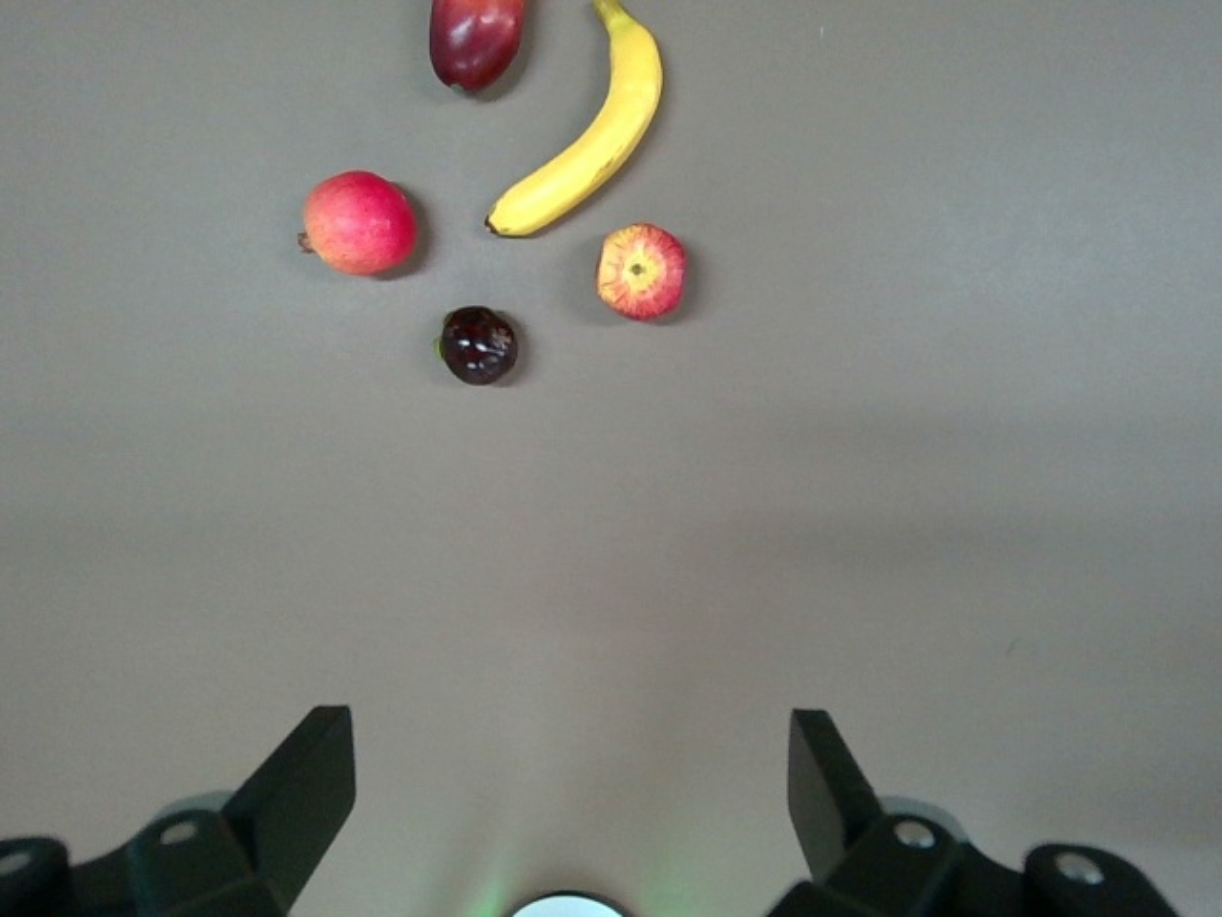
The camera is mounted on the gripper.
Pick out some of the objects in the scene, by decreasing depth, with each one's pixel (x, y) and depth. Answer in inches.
- yellow banana: [631, 102], 21.1 in
- red yellow apple: [640, 274], 20.9 in
- dark red apple: [472, 42], 20.5 in

